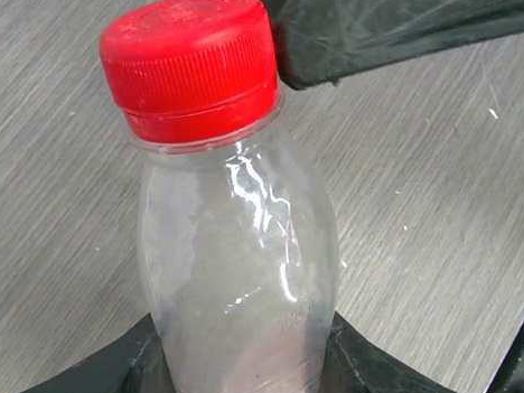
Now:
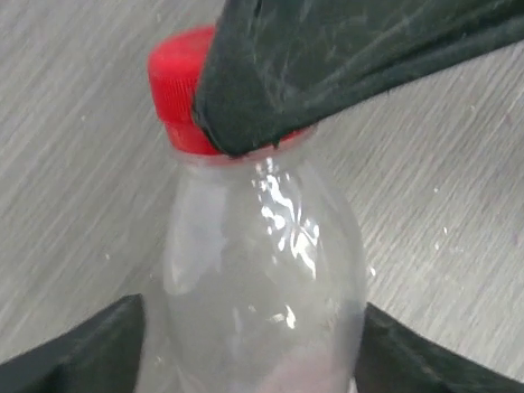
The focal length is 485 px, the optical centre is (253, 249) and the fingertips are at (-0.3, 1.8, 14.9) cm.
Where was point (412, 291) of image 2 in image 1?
[378, 282]
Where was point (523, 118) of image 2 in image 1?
[468, 131]
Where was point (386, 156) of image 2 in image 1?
[355, 160]
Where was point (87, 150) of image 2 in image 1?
[76, 145]
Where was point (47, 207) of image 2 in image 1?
[36, 199]
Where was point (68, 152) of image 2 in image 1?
[57, 147]
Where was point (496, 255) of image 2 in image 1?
[447, 250]
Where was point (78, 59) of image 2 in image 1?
[67, 55]
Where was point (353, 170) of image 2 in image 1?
[326, 172]
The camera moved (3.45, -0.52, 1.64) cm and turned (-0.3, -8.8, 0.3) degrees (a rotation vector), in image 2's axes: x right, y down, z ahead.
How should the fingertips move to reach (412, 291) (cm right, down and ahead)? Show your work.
Match in image 1: (378, 282)
Lens distortion: small
Without the rotation = (378, 282) rotated by (0.3, 8.8, -0.3) degrees = (462, 280)
Parallax in x = 462 − 412 = 50 px
Pixels from centre = 462 − 253 = 209 px
Depth = (focal length × move right − pixels from centre × move ahead) / parallax = (485 × 3.45 − 209 × 1.64) / 50 = (1673.25 − 342.76) / 50 = 1330.49 / 50 = 26.6 cm
Right of the camera = (x − centre x) × depth / focal length = (412 − 253) × 26.6 / 485 = 8.7 cm
Down from the camera = (y − centre y) × depth / focal length = (291 − 249) × 26.6 / 485 = 2.3 cm
Offset = (right, down, depth) − fingertips = (8.7, 2.3, 26.6) − (-0.3, 1.8, 14.9) = (9.0, 0.5, 11.7) cm
If I closed now, would that point be between the fingertips? no
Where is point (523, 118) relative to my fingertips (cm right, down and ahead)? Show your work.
Match in image 1: (468, 131)
Lens distortion: small
Without the rotation = (468, 131) rotated by (0.3, 8.8, -0.3) degrees = (564, 117)
Parallax in x = 564 − 523 = 41 px
Pixels from centre = 564 − 253 = 311 px
Depth = (focal length × move right − pixels from centre × move ahead) / parallax = (485 × 3.45 − 311 × 1.64) / 41 = (1673.25 − 510.04) / 41 = 1163.21 / 41 = 28.4 cm
Right of the camera ≈ 16.0 cm
Down from the camera ≈ -7.7 cm
Offset = (right, down, depth) − fingertips = (16.0, -7.7, 28.4) − (-0.3, 1.8, 14.9) = (16.3, -9.5, 13.5) cm
If I closed now, would that point be between the fingertips? no
